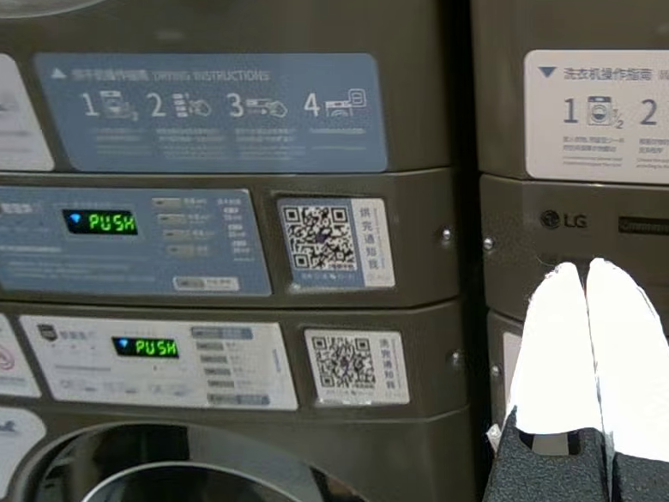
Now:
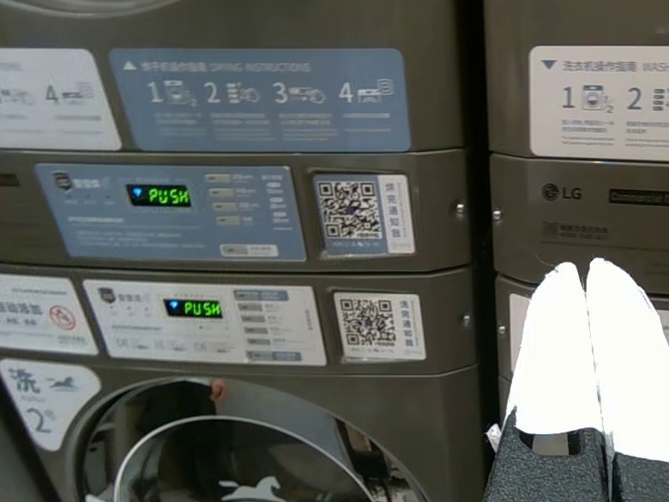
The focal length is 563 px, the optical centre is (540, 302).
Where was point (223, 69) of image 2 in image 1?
[168, 78]
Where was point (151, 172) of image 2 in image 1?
[90, 195]
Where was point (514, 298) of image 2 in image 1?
[508, 337]
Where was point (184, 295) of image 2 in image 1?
[135, 333]
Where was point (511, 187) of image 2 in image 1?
[505, 213]
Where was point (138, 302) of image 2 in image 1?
[83, 340]
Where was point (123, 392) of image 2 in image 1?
[72, 437]
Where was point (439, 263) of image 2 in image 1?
[423, 297]
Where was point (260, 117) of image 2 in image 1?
[213, 133]
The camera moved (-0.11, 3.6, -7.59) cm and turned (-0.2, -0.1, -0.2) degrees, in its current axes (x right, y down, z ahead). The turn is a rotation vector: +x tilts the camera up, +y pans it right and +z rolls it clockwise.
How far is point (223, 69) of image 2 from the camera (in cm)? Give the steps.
In image 1: (168, 78)
Lens distortion: small
Without the rotation = (168, 78) rotated by (0.2, 0.1, 0.2) degrees = (170, 75)
Shift in x = 170 - 223 = -53 px
Pixels from centre = 170 - 540 = -370 px
Depth = (focal length * move right - pixels from centre * move ahead) / shift = (563 * (-0.11) - (-370) * (-7.59)) / (-53) = (-61.93 - 2808.3) / (-53) = -2870.23 / (-53) = 54.2 cm
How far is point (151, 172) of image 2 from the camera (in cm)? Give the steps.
In image 1: (90, 195)
Lens distortion: small
Without the rotation = (90, 195) rotated by (0.2, 0.1, 0.2) degrees = (92, 192)
Shift in x = 92 - 151 = -59 px
Pixels from centre = 92 - 540 = -448 px
Depth = (focal length * move right - pixels from centre * move ahead) / shift = (563 * (-0.11) - (-448) * (-7.59)) / (-59) = (-61.93 - 3400.32) / (-59) = -3462.25 / (-59) = 58.7 cm
